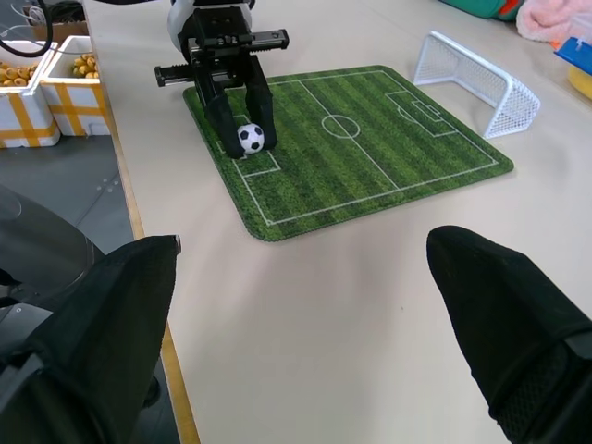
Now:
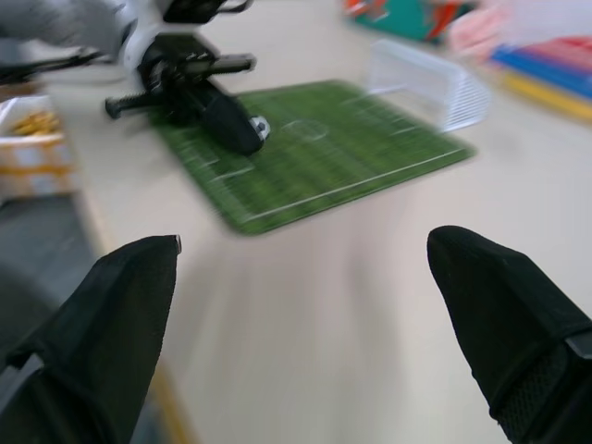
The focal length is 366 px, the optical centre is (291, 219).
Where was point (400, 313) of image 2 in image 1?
[394, 340]
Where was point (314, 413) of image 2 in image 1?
[297, 424]
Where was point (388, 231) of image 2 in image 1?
[400, 252]
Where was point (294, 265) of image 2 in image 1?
[303, 278]
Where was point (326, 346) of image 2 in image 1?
[319, 363]
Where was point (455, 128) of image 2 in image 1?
[497, 135]
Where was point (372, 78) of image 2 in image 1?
[419, 68]
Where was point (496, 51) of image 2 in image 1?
[562, 46]
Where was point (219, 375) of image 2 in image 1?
[222, 377]
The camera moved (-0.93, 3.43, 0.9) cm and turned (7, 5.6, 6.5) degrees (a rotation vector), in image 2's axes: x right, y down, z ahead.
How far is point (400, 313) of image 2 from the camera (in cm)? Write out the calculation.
In image 1: (394, 340)
Lens distortion: small
Without the rotation = (394, 340) rotated by (-7, -5.6, -6.5) degrees = (376, 377)
Shift in y = 377 - 313 = 64 px
Pixels from centre = 377 - 219 = 158 px
Depth = (focal length × move down - pixels from centre × move ahead) / shift = (366 × 3.43 - 158 × 0.9) / 64 = (1255.38 - 142.2) / 64 = 1113.18 / 64 = 17.4 cm
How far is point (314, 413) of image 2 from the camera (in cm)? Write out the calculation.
In image 1: (297, 424)
Lens distortion: small
Without the rotation = (297, 424) rotated by (-7, -5.6, -6.5) degrees = (288, 487)
Shift in y = 487 - 413 = 74 px
Pixels from centre = 487 - 219 = 268 px
Depth = (focal length × move down - pixels from centre × move ahead) / shift = (366 × 3.43 - 268 × 0.9) / 74 = (1255.38 - 241.2) / 74 = 1014.18 / 74 = 13.7 cm
